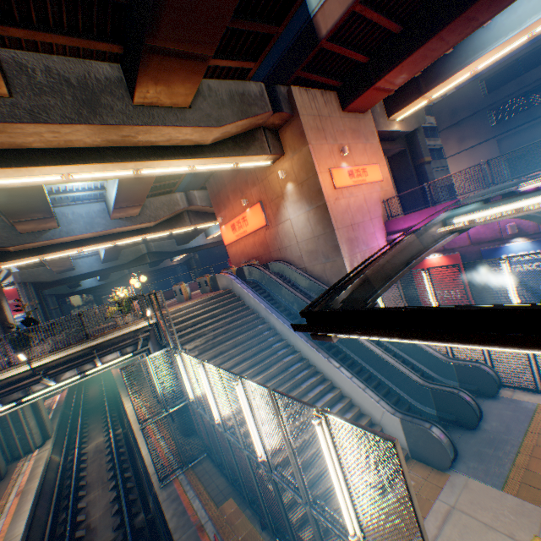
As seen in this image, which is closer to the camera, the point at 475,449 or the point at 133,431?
the point at 475,449

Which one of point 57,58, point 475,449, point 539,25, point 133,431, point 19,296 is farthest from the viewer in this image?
point 19,296

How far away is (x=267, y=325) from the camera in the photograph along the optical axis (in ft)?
41.9

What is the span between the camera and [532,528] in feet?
18.9

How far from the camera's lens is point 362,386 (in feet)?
30.9

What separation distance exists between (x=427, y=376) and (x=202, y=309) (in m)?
10.6

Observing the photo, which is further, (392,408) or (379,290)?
(392,408)

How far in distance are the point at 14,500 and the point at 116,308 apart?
10.3 metres

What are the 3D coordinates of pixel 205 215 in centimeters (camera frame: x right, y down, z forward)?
(-647, -554, 2708)

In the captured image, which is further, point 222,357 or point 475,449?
point 222,357

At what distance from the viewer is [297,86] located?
48.4 feet

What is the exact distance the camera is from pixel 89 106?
8.79m

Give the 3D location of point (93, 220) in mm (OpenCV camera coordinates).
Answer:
(-13421, -3812, 20500)

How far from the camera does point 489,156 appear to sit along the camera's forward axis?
27.4m

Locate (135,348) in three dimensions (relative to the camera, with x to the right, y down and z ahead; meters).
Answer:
(-7.15, 4.15, 14.34)

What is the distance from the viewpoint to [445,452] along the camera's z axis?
737 centimetres

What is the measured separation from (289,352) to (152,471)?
25.7 ft

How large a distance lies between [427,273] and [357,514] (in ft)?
30.5

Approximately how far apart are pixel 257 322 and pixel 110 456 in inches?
500

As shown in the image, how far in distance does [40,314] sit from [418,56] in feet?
150

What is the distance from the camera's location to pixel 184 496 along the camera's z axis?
971 centimetres

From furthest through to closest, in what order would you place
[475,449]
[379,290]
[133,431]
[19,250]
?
[19,250] > [133,431] > [475,449] > [379,290]

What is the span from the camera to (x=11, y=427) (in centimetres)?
1686
